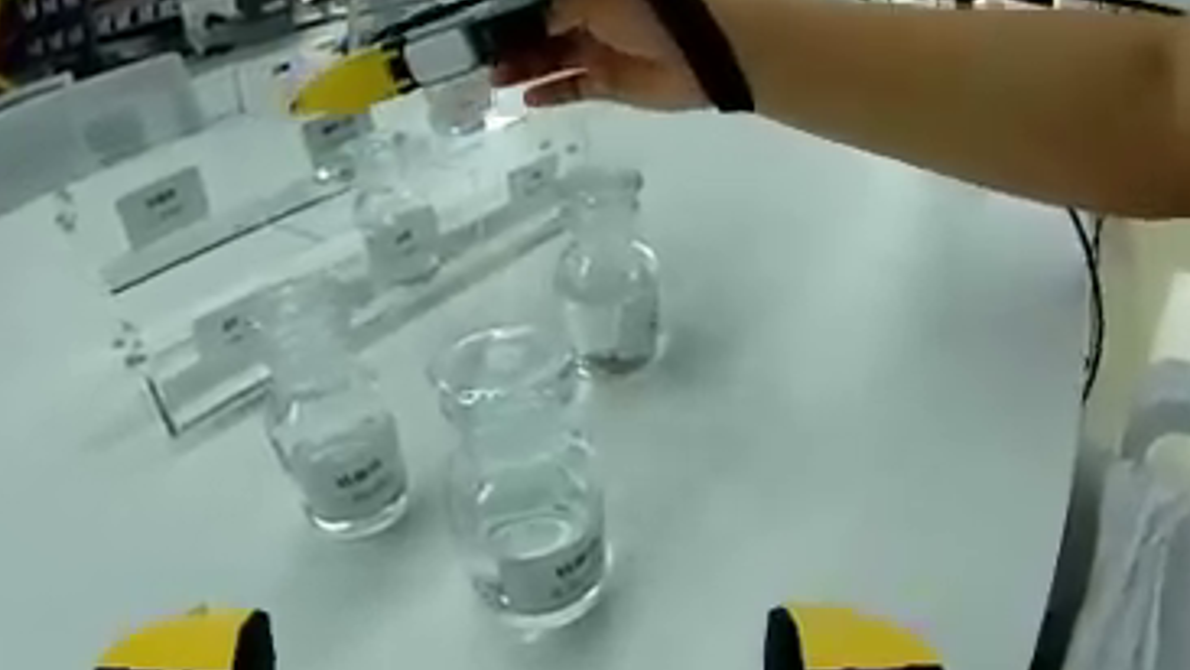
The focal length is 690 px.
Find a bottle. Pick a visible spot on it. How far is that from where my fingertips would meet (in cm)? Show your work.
Where the fingertips would meet: at (505, 546), depth ≈ 12.4 cm
Bottle: at (606, 278), depth ≈ 29.4 cm
Ahead = object depth − fingertip depth = 29.4 − 12.4 = 17.0 cm
Right of the fingertips ≈ 4.0 cm
Down from the fingertips ≈ -5.2 cm
Total distance = √(ahead² + right² + down²) = √(17.0² + 4.0² + (-5.2)²) = 18.2 cm
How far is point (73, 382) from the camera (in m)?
0.371
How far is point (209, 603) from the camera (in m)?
0.213
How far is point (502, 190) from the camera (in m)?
0.450
